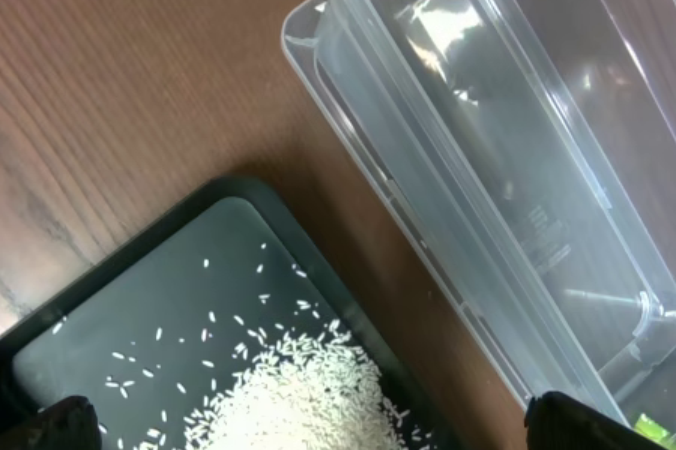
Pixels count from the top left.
<question>Would you say the black tray located at 232,225 is left or right of the gripper? Reply in plain English.</question>
<answer>Looks like left.</answer>
<question>At what distance from the camera does the black tray located at 232,225 appear (centimeters)? Reply in plain English.</question>
<answer>I'd say 27.8cm.</answer>
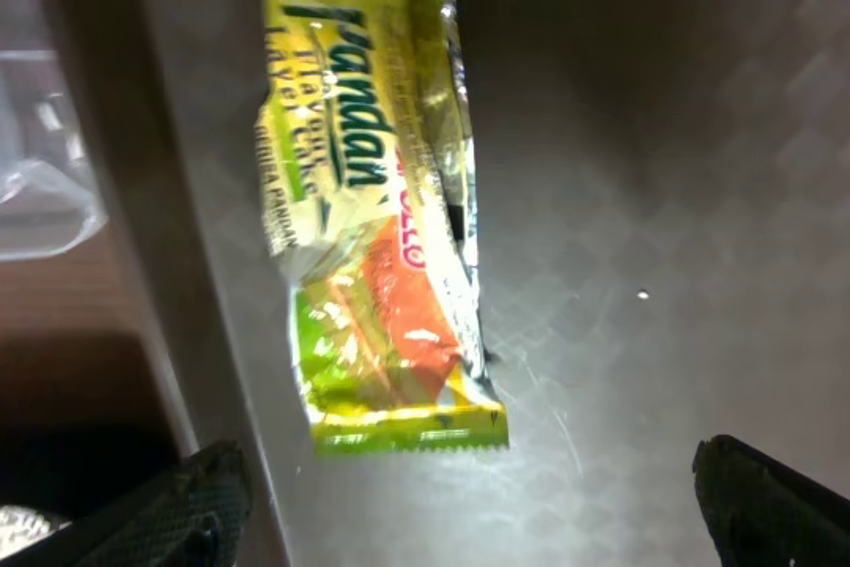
<question>Would you say the snack wrapper located at 362,126 is left or right of the gripper? Reply in plain English.</question>
<answer>Looks like left.</answer>
<question>At what distance from the camera does the snack wrapper located at 362,126 appear (centimeters)? Reply in plain English.</question>
<answer>I'd say 12.0cm.</answer>
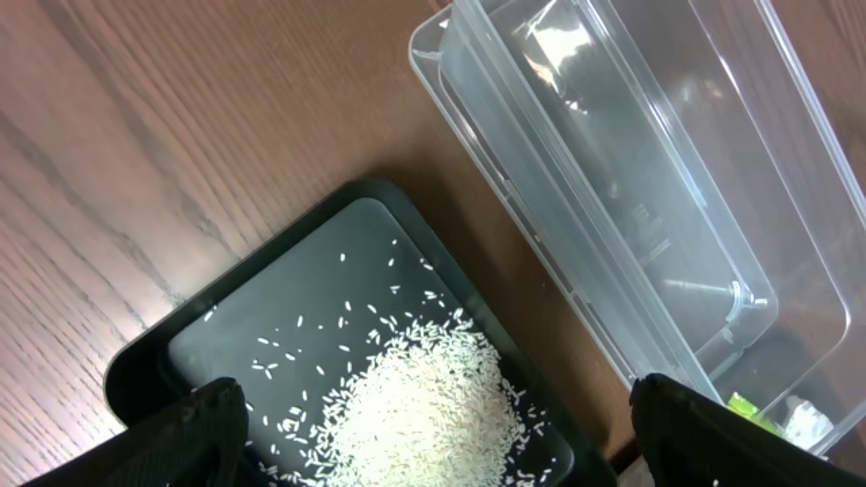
<question>Would you say the black tray located at 169,363 is left or right of the gripper? Reply in plain English.</question>
<answer>Looks like left.</answer>
<question>At what distance from the camera does the black tray located at 169,363 appear (centimeters)? Reply in plain English.</question>
<answer>I'd say 26.0cm.</answer>
